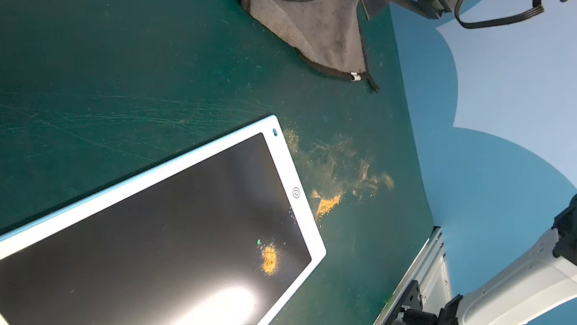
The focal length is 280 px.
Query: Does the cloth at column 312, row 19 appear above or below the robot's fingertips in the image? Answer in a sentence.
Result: In the image, the cloth at column 312, row 19 is above the robot's fingertips.
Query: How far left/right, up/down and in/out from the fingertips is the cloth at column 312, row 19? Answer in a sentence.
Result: Expressed in the hand's own frame, the displacement to the cloth at column 312, row 19 is 2 centimetres left, 8 centimetres up and 38 centimetres forward.
